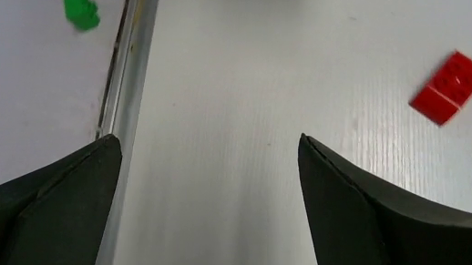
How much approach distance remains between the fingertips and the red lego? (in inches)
4.8

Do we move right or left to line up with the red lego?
right

